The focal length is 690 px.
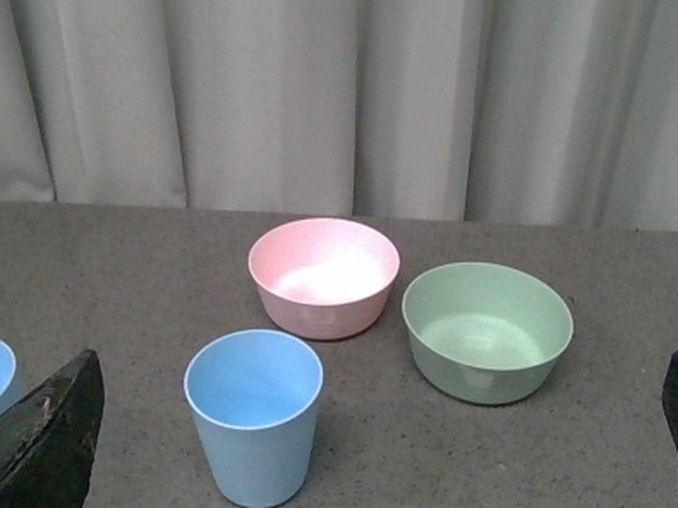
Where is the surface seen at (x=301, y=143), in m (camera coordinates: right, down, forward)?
(-0.036, -0.104, 0.638)

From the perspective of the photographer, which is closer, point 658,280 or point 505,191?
point 658,280

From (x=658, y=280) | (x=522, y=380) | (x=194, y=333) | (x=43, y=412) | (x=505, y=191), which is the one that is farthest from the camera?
(x=505, y=191)

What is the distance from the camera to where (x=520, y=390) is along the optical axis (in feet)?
1.52

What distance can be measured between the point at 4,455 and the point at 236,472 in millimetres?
320

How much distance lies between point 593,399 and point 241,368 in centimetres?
24.7

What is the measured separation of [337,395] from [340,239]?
0.16 meters

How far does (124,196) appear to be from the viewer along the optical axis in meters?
0.69

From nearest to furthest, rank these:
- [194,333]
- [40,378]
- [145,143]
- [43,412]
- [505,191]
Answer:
[43,412], [40,378], [194,333], [145,143], [505,191]

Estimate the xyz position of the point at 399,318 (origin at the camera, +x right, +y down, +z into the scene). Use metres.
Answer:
(0.048, 0.051, 0.554)

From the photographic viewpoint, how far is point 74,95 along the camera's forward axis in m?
0.61

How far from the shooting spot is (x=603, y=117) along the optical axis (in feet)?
2.16

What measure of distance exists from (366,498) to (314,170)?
33.7 cm

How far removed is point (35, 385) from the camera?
0.49 meters

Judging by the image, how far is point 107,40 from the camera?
58.1 centimetres

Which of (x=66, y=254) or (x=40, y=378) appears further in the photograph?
(x=66, y=254)

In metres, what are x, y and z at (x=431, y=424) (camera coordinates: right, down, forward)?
(0.061, 0.113, 0.463)

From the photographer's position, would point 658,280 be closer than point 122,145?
Yes

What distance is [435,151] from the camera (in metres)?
0.65

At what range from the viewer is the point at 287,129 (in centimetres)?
62.9

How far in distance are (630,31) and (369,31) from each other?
0.24 metres

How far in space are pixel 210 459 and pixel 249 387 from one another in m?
0.05

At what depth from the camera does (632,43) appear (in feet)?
2.05
